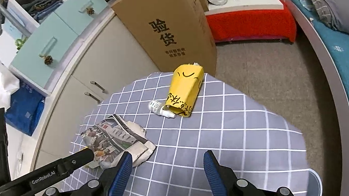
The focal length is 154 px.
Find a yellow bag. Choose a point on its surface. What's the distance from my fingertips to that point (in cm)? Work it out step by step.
Where the fingertips would meet: pixel (169, 156), depth ≈ 12.9 cm
Yellow bag: pixel (186, 91), depth ≈ 25.3 cm
Ahead = object depth − fingertip depth = 25.3 − 12.9 = 12.4 cm
Right of the fingertips ≈ 2.9 cm
Down from the fingertips ≈ -7.6 cm
Total distance = √(ahead² + right² + down²) = √(12.4² + 2.9² + (-7.6)²) = 14.8 cm
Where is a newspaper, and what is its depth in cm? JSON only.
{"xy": [117, 143], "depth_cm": 29.3}
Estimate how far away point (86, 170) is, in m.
0.343
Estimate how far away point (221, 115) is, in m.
0.253
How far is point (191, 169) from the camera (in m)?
0.235
